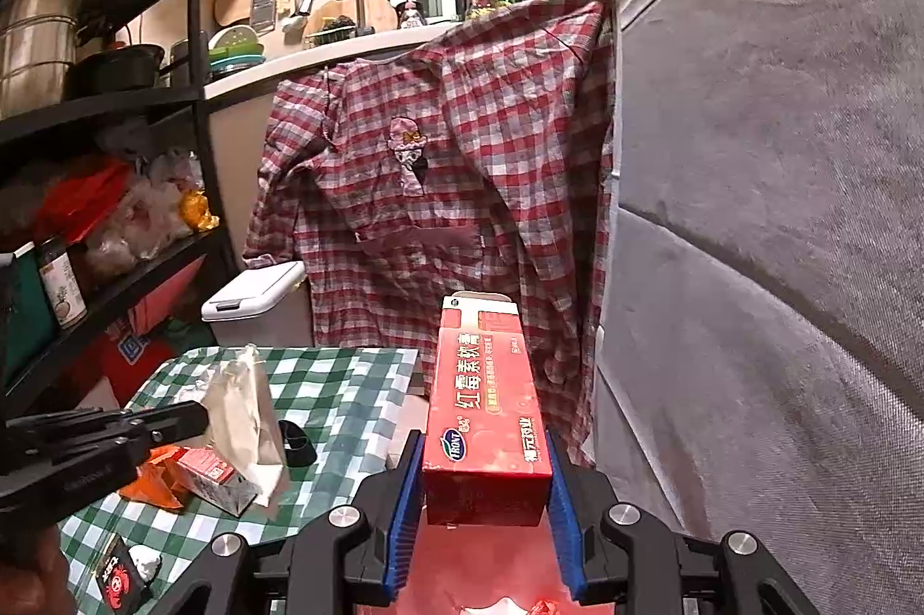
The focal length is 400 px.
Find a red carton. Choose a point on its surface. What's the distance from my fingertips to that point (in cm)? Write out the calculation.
Where the fingertips would meet: pixel (486, 454), depth ~ 12.9 cm
Red carton: pixel (488, 465), depth ~ 9.9 cm
Forward = object depth - fingertip depth = 9.9 - 12.9 = -3.0 cm
Right of the fingertips ~ 0.0 cm
Down from the fingertips ~ -0.6 cm
Total distance = sqrt(forward**2 + right**2 + down**2) = sqrt((-3.0)**2 + 0.0**2 + (-0.6)**2) = 3.1 cm
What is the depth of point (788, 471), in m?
0.137
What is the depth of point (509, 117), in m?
0.468
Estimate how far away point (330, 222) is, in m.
0.825
